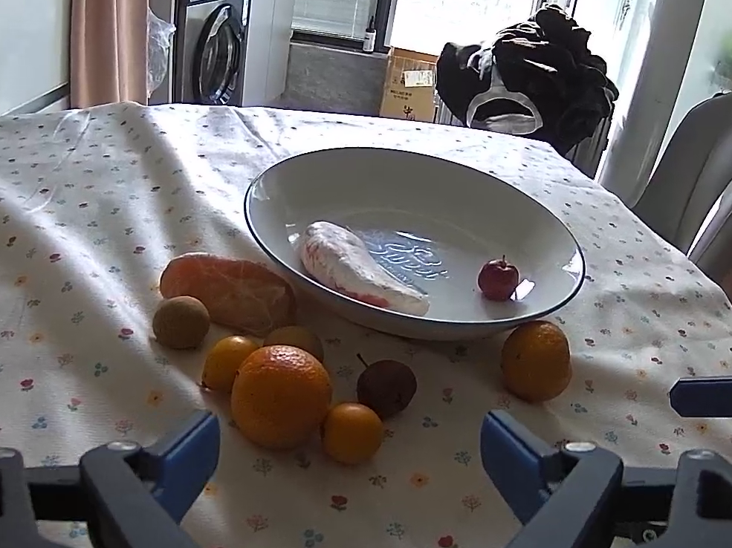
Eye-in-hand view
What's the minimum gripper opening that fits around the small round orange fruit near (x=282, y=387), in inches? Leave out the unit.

1.4

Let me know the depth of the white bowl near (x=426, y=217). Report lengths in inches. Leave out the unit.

15.2

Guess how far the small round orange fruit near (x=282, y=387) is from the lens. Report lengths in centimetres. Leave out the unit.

20.4

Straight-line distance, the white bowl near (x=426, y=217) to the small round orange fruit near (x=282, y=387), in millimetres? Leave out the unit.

217

